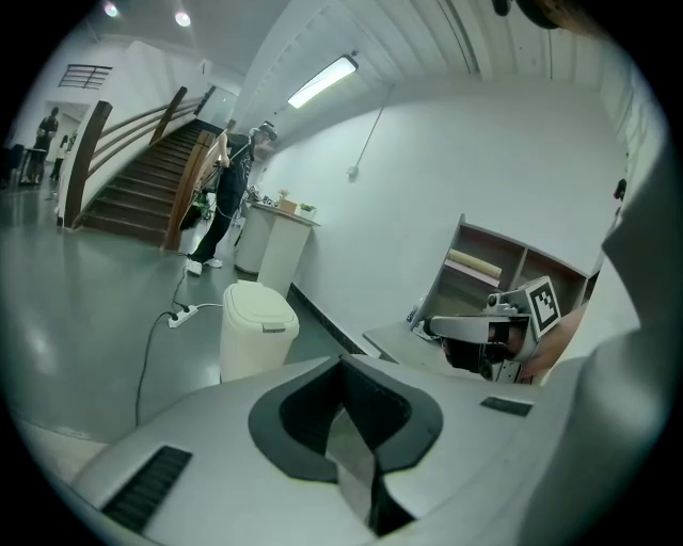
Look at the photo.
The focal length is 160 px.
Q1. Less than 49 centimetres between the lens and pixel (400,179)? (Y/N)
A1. N

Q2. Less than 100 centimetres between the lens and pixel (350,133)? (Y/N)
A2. N

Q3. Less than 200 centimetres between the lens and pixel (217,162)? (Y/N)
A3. Y

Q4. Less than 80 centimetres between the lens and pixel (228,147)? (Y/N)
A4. N

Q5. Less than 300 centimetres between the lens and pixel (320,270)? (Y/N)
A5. Y

